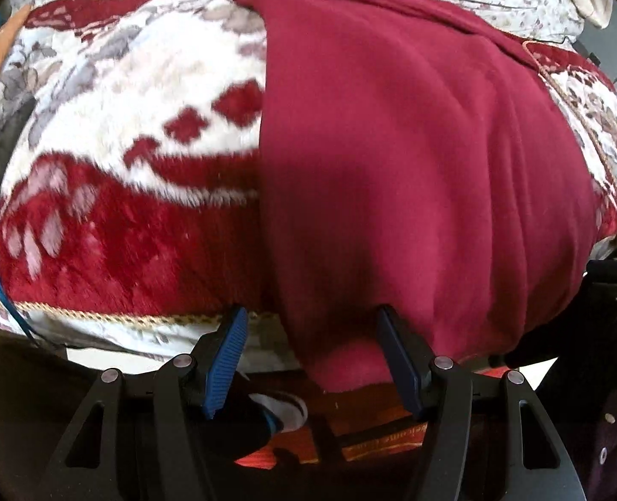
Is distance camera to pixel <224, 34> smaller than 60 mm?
nope
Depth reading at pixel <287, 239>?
approx. 112 mm
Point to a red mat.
<380, 435>
